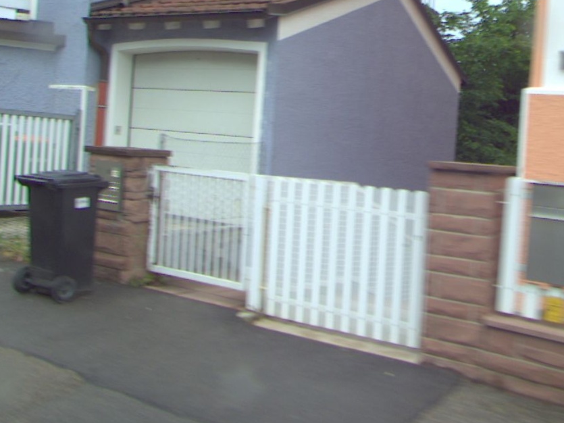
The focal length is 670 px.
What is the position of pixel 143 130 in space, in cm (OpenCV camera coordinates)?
(-184, -107, 933)

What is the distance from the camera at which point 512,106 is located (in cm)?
2031

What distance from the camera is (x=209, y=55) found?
8571mm

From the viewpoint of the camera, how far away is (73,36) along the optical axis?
30.3 ft

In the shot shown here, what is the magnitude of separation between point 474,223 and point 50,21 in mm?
7397

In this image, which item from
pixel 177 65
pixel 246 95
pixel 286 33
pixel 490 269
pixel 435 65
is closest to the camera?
pixel 490 269

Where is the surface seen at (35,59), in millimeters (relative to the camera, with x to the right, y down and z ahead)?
(-3265, -1981, 9405)

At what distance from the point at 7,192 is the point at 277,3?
3806 mm

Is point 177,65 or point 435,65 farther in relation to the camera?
point 435,65

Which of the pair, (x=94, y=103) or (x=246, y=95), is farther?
(x=94, y=103)

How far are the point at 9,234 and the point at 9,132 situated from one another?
4.67 feet

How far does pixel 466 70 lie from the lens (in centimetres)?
1400

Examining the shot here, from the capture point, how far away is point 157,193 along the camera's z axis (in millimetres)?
5811

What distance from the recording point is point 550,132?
5.49m

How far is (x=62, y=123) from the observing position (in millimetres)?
8881

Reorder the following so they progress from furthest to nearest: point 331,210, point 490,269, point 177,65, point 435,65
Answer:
1. point 435,65
2. point 177,65
3. point 331,210
4. point 490,269

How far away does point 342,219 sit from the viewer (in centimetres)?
467

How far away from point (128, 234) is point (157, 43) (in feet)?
12.2

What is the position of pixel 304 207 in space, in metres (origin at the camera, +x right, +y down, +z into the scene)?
(0.17, -0.03, 4.91)

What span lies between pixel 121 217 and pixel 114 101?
380cm

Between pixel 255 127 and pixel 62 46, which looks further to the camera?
pixel 62 46

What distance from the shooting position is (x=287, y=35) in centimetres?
762

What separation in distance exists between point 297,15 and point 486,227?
4608 millimetres
